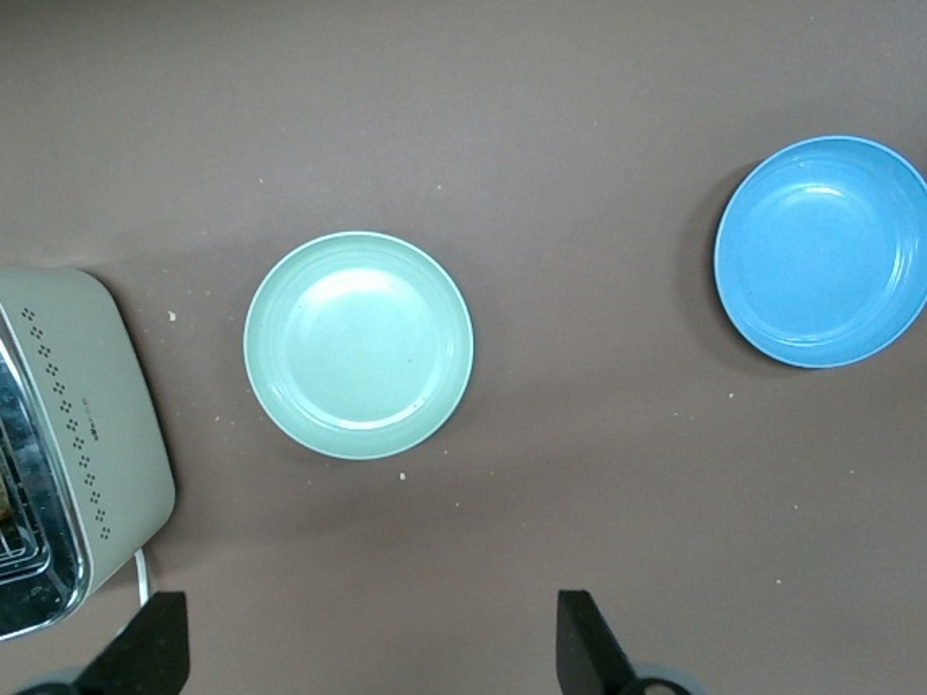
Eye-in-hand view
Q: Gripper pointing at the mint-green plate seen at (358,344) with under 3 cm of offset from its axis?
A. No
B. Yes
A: A
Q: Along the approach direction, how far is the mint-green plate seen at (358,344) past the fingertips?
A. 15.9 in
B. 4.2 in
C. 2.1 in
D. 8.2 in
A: A
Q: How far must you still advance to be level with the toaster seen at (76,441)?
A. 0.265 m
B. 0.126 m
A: A
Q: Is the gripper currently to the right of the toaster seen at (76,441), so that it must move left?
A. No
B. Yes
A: B
